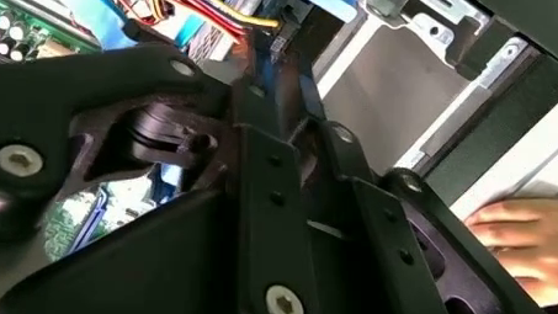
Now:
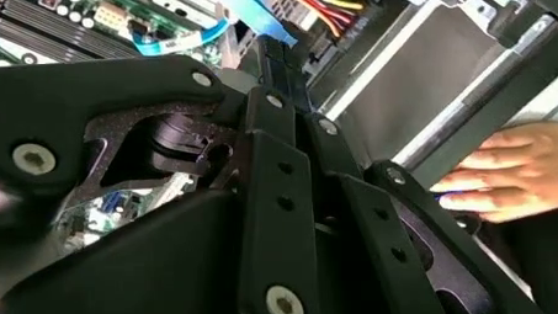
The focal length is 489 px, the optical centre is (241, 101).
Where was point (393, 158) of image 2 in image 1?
hidden
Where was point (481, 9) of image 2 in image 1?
[433, 31]
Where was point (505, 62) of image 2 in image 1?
[470, 98]
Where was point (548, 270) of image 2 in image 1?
out of view
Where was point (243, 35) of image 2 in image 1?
hidden
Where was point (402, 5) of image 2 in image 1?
[334, 25]
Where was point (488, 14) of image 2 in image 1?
[443, 37]
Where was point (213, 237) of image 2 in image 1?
on the gripper
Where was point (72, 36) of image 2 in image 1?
hidden
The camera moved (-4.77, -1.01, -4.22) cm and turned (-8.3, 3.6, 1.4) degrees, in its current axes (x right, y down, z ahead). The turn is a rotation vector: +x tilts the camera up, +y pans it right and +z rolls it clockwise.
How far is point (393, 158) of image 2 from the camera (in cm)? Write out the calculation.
Same point in image 1: hidden, so can't triangulate
Depth by eye ≈ 24.5 cm
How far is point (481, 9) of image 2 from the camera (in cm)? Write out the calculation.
Same point in image 1: (433, 31)
Lens distortion: small
Corrected for the turn = (433, 31) rotated by (8.3, -3.6, -1.4) degrees = (401, -45)
Shift in x = 401 - 481 = -80 px
Pixels from centre = 401 - 241 = 160 px
Depth = (focal length × move right - pixels from centre × move ahead) / shift = (489 × (-4.77) - 160 × (-4.22)) / (-80) = (-2332.53 - (-675.2)) / (-80) = -1657.33 / (-80) = 20.7 cm
